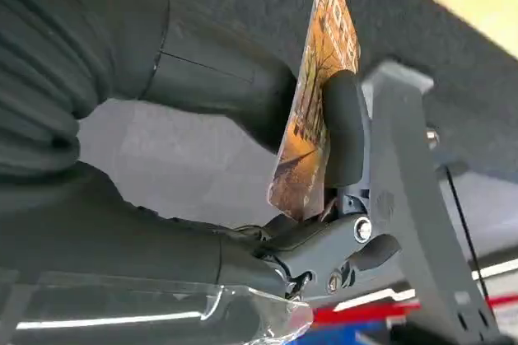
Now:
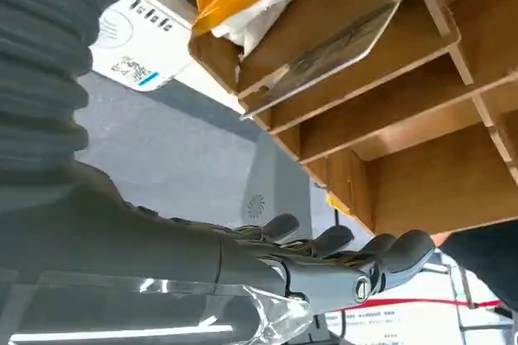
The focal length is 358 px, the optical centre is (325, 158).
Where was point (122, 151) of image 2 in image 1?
[238, 179]
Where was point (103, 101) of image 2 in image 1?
[217, 133]
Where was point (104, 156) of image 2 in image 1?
[223, 187]
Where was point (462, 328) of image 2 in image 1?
out of view
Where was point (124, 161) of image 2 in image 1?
[241, 189]
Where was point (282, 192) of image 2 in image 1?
[410, 183]
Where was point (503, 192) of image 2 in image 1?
out of view
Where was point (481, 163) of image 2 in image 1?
out of view
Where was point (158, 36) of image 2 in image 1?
out of view
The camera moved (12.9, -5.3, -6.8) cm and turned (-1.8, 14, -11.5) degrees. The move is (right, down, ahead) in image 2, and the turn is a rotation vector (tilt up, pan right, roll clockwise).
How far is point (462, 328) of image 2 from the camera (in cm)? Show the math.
Same point in image 1: out of view, so can't triangulate
Depth ≈ 541.9 cm
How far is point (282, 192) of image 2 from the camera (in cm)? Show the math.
Same point in image 1: (410, 183)
Lens distortion: small
With the camera's turn undone = (410, 183) rotated by (1.8, -14, 11.5) degrees = (316, 179)
Disparity in x = 316 - 282 = 34 px
Pixels from centre = 316 - 325 = -9 px
Depth = (focal length × move right - pixels from centre × move ahead) / disparity = (358 × 12.9 - (-9) × (-6.8)) / 34 = (4618.2 - 61.2) / 34 = 4557 / 34 = 134.0 cm
